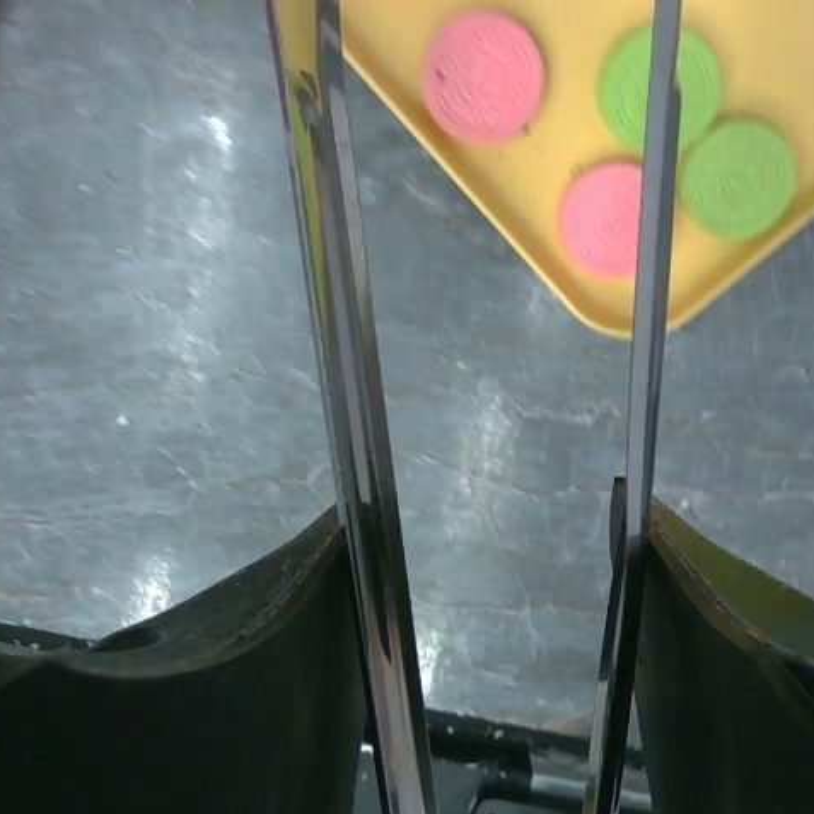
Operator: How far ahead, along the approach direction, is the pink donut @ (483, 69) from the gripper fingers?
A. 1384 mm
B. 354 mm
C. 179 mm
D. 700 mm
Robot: C.
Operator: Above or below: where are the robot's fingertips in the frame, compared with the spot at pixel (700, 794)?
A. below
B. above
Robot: B.
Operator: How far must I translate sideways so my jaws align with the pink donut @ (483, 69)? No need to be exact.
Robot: 5 mm left
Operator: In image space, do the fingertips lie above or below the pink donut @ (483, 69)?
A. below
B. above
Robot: A.
